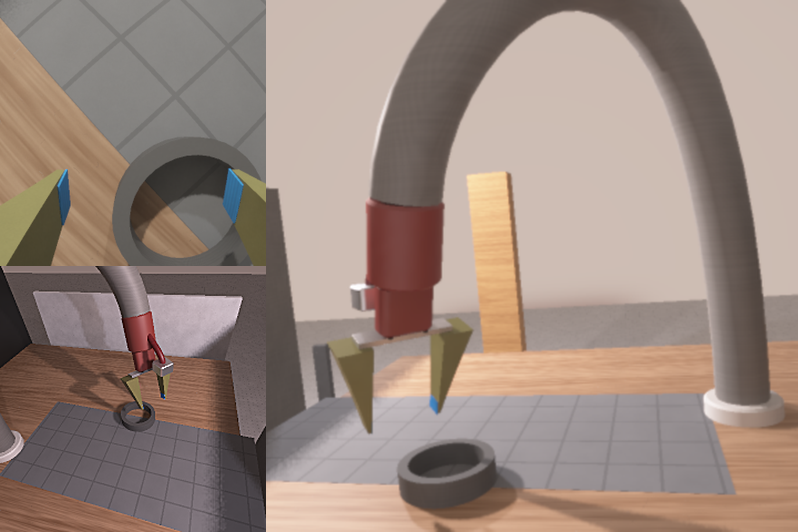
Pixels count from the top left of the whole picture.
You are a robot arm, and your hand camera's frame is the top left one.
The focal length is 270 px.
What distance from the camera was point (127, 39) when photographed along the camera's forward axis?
0.578 feet

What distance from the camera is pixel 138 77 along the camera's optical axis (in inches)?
6.94

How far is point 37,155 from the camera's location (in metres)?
0.17

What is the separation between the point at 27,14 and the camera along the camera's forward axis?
0.573 feet

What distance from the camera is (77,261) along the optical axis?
176 mm

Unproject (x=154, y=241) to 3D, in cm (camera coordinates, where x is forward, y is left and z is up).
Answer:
(17.7, -1.5, -7.5)

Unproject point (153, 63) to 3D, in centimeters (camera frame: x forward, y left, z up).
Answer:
(17.6, -1.4, 4.6)

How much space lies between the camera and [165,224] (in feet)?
0.58

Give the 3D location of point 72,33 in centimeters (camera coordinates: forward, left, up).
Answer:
(17.5, 4.1, 6.8)

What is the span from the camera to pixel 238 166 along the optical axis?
6.04 inches

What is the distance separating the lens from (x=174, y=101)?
6.96 inches

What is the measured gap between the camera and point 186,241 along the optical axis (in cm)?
17.7
